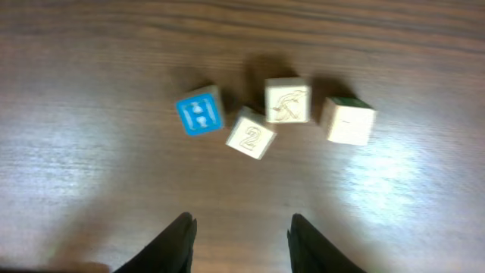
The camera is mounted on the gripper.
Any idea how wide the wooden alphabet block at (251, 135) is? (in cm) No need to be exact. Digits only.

3

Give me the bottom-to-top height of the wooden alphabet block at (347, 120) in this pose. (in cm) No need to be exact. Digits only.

3

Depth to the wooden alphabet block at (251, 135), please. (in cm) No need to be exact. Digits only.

21

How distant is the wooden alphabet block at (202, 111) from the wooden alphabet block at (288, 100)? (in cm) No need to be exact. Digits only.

7

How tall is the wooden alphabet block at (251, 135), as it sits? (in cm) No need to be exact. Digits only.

2

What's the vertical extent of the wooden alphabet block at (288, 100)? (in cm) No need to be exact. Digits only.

3

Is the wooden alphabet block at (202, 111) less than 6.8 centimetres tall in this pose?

Yes.

